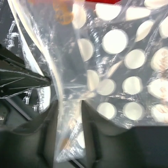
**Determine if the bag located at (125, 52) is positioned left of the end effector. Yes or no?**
No

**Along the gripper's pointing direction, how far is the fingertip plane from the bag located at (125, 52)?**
Roughly 0.128 m ahead of the tips.

